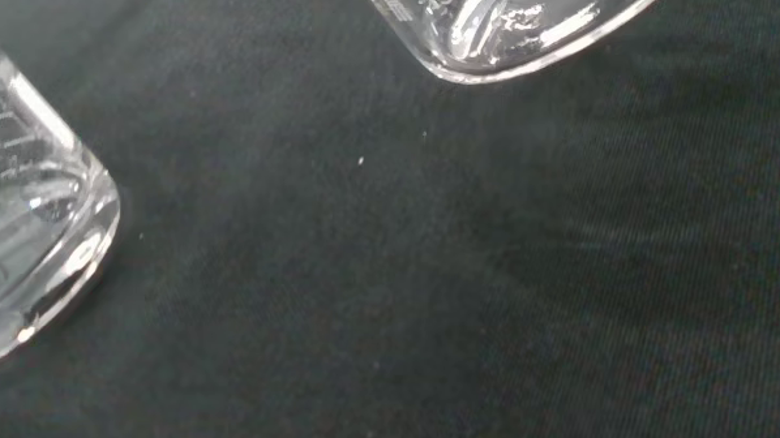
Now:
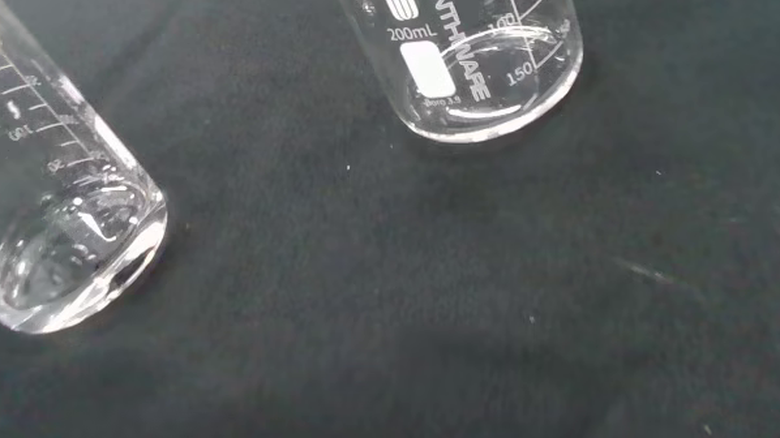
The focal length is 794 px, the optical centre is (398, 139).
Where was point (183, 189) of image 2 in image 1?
[147, 183]
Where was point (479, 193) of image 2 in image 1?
[552, 211]
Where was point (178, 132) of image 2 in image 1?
[158, 107]
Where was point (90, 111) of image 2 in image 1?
[5, 73]
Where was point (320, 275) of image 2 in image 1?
[299, 329]
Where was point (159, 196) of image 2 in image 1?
[108, 187]
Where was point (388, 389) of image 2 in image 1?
out of view
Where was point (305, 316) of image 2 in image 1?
[268, 397]
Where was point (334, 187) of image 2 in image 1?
[339, 190]
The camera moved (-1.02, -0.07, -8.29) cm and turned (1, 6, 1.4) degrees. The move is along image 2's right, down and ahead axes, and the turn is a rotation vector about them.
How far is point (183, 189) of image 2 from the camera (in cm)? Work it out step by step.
Same point in image 1: (147, 183)
Lens distortion: small
Without the rotation = (147, 183) rotated by (-1, -6, -1.4) degrees = (53, 206)
Parallax in x = 53 − 183 = -130 px
Pixels from centre = 53 − 398 = -345 px
Depth = (focal length × move right − pixels from centre × move ahead) ÷ parallax = (794 × (-1.02) − (-345) × (-8.29)) ÷ (-130) = (-809.88 − 2860.05) ÷ (-130) = -3669.93 ÷ (-130) = 28.2 cm
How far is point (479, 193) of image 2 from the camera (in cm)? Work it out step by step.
Same point in image 1: (552, 211)
Lens distortion: small
Without the rotation = (552, 211) rotated by (-1, -6, -1.4) degrees = (469, 221)
Parallax in y = 221 − 193 = 28 px
Pixels from centre = 221 − 139 = 82 px
Depth = (focal length × move down − pixels from centre × move ahead) ÷ parallax = (794 × (-0.07) − 82 × (-8.29)) ÷ 28 = (-55.58 − (-679.78)) ÷ 28 = 624.2 ÷ 28 = 22.3 cm
